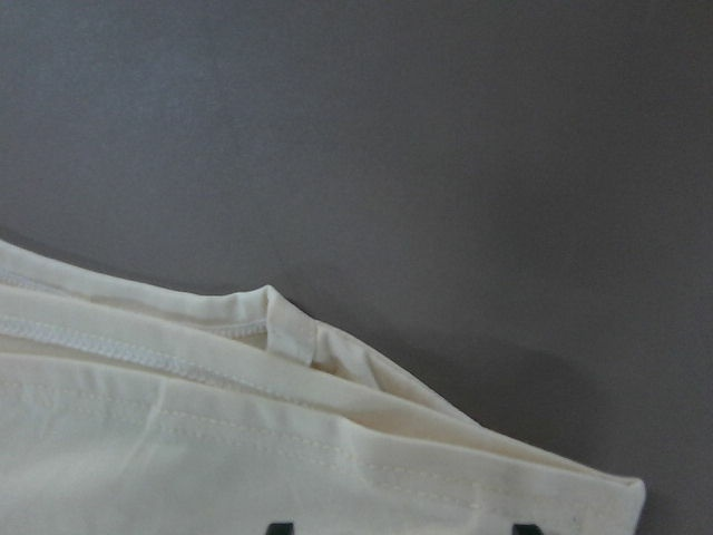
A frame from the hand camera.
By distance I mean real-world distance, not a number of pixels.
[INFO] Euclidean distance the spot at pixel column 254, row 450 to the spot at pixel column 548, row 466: 4 in
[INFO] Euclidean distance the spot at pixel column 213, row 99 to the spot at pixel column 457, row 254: 4 in
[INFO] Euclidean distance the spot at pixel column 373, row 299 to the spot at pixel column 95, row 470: 5 in
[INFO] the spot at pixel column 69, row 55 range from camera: 9 in
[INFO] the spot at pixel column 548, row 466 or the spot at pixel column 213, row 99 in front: the spot at pixel column 548, row 466
